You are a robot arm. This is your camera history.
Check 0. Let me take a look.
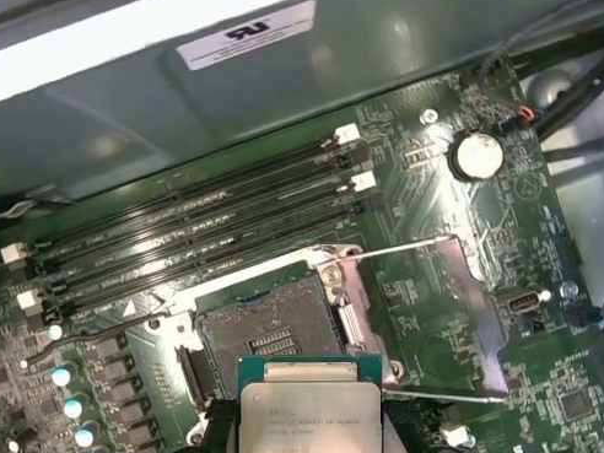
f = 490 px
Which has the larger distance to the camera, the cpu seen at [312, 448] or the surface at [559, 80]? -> The surface at [559, 80].
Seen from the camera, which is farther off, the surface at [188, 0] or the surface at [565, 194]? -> The surface at [565, 194].
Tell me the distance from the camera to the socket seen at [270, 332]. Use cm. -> 21.6 cm.
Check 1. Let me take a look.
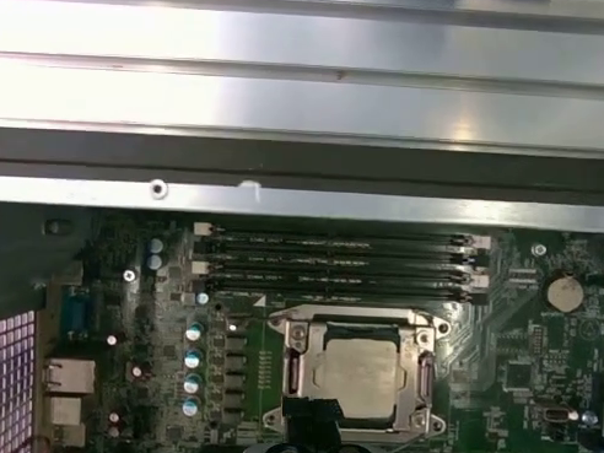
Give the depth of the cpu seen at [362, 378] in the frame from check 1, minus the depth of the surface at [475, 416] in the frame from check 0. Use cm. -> 4.3 cm.
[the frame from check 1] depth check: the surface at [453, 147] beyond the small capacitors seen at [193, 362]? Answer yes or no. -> Yes.
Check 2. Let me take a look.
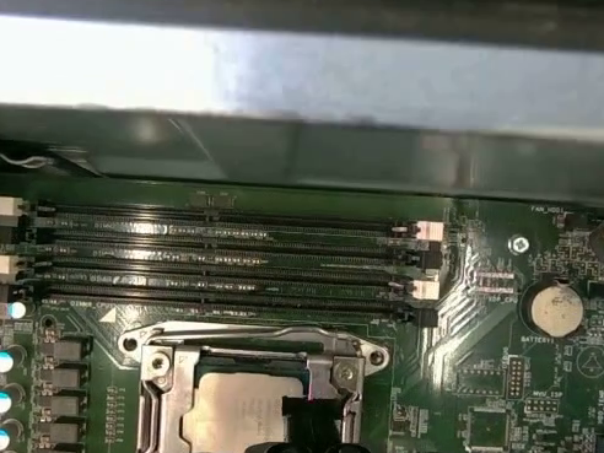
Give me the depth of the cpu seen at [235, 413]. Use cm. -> 17.8 cm.
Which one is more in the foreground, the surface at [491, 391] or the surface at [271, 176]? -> The surface at [271, 176].
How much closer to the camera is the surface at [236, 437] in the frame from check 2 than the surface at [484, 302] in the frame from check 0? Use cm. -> 4.5 cm.
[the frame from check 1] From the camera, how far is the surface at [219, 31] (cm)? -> 29.6 cm.
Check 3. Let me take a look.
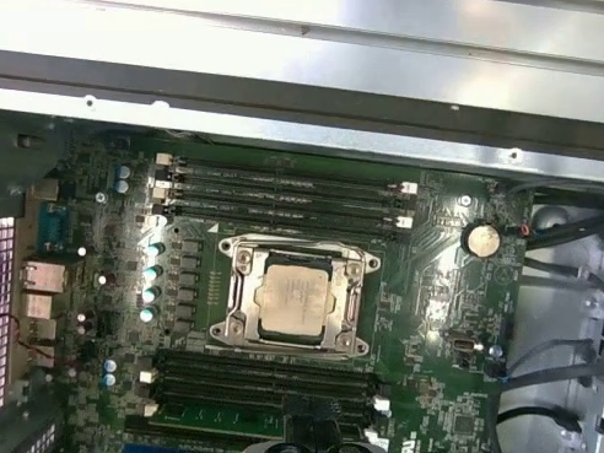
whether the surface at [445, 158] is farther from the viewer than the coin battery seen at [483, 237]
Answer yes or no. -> No.
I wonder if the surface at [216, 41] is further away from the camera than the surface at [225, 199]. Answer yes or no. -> No.
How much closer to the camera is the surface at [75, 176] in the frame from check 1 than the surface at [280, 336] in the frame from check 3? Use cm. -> 19.4 cm.
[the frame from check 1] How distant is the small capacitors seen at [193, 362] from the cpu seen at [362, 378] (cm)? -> 9.3 cm.
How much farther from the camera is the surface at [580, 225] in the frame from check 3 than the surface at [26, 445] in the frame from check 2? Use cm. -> 14.5 cm.
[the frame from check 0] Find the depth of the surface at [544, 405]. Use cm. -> 22.6 cm.
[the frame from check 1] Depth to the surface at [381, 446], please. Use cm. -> 27.4 cm.
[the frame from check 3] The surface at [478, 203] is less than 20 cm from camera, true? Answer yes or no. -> No.
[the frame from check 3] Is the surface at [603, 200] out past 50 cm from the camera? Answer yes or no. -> No.
